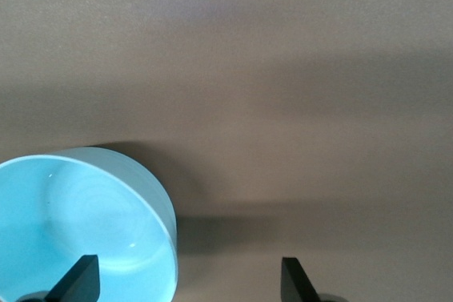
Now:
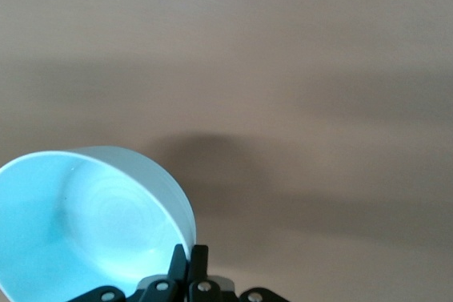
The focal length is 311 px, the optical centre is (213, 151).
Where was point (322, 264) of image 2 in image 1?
[256, 255]
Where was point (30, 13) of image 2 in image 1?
out of view
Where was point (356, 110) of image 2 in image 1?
[257, 57]
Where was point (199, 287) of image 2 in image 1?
on the gripper
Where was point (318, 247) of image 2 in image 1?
[246, 235]
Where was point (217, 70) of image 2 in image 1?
[83, 28]
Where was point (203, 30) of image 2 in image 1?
out of view
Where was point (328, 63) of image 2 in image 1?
[212, 1]
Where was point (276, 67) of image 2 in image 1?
[152, 15]
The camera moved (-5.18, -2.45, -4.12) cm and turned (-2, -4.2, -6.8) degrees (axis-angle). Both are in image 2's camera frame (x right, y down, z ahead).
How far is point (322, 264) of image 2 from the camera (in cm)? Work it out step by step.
Same point in image 1: (256, 255)
Lens distortion: small
Without the rotation = (256, 255) rotated by (2, 4.2, 6.8) degrees = (267, 250)
Shift in x = 267 - 322 = -55 px
Pixels from centre = 267 - 213 = 54 px
Depth = (focal length * move right - pixels from centre * move ahead) / shift = (311 * (-5.18) - 54 * (-4.12)) / (-55) = (-1610.98 - (-222.48)) / (-55) = -1388.5 / (-55) = 25.2 cm
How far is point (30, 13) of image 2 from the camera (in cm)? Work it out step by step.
Same point in image 1: out of view, so can't triangulate
Depth ~ 22.3 cm
